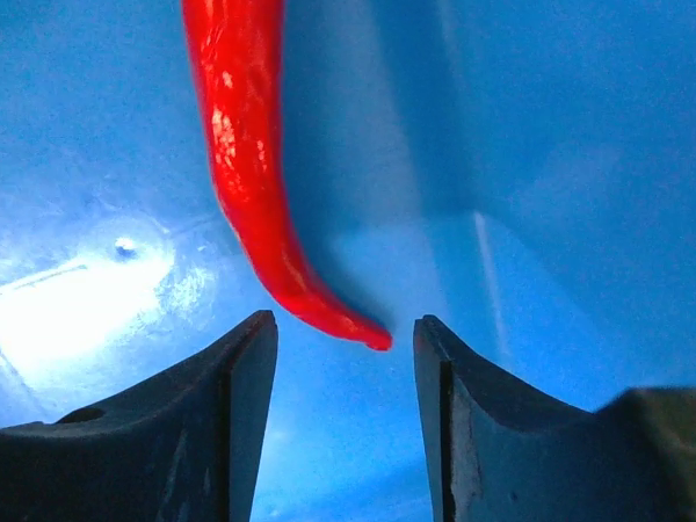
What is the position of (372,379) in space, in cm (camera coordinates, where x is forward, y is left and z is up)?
(21.0, -1.1, -5.0)

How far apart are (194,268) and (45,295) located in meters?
0.049

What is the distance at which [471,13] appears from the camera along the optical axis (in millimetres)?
152

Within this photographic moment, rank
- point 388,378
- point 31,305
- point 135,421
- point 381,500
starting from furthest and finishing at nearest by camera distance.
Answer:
point 381,500, point 388,378, point 31,305, point 135,421

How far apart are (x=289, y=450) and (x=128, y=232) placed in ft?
0.374

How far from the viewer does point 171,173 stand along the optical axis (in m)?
0.162

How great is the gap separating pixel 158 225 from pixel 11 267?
0.048 meters

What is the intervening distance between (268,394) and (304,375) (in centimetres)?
6.5

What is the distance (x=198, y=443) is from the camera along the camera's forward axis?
3.27 inches

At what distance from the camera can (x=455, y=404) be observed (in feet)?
0.291

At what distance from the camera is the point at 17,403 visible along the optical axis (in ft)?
0.599

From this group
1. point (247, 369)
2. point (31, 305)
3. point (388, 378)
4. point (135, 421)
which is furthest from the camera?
point (388, 378)

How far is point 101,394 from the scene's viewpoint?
0.187 m

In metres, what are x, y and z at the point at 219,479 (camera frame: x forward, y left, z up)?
(0.094, 0.024, -0.041)

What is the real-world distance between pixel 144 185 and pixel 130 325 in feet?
0.168

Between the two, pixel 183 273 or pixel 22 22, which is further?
pixel 183 273

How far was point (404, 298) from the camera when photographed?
0.196m

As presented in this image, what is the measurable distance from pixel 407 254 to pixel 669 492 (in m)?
0.158

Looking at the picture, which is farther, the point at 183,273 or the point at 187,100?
the point at 183,273

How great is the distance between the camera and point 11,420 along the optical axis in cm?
18.5

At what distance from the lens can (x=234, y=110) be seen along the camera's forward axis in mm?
133

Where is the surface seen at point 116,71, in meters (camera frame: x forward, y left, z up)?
(0.147, 0.067, 0.055)

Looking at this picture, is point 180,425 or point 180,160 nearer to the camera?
point 180,425
